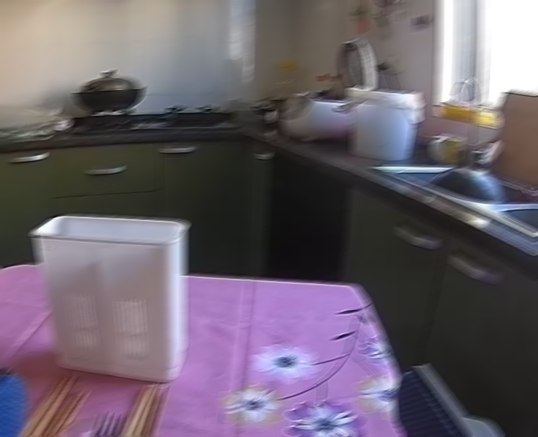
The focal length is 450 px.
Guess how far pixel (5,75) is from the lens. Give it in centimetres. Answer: 201
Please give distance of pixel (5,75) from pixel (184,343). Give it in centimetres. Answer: 216
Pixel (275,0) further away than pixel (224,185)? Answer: Yes
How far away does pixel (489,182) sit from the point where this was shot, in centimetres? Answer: 108
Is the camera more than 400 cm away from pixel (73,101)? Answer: No
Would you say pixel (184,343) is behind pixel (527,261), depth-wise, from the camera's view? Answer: No
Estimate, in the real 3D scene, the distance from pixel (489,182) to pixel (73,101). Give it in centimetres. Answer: 201
